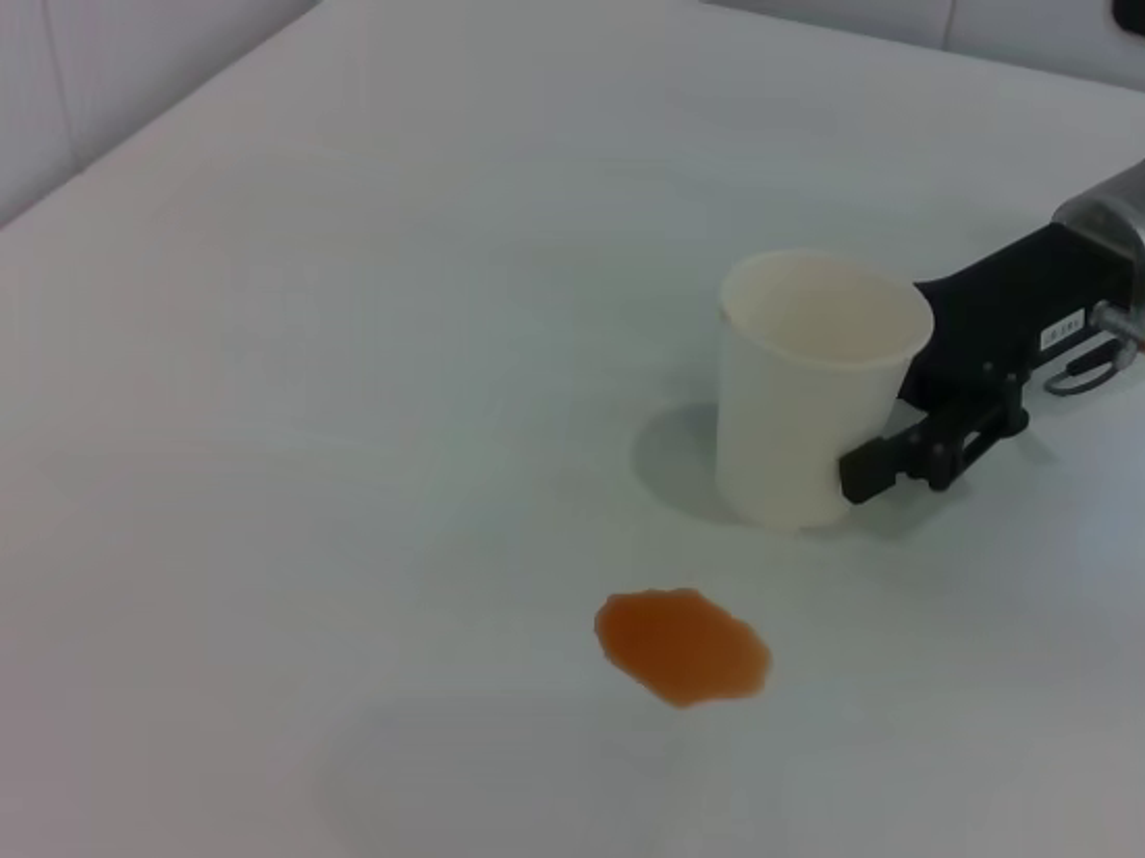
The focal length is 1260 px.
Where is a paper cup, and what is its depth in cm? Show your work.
Position in the image: (809, 416)
Edges: (819, 527), (827, 255)
Apparent size = √((827 - 819)² + (527 - 255)²) = 272 px
True size ≈ 9.6 cm
Distance = focal length · true size / apparent size = 1260 · 9.6 / 272 = 44.5 cm
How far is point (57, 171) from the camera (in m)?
0.583
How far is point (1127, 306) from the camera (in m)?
0.488
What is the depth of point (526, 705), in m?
0.382
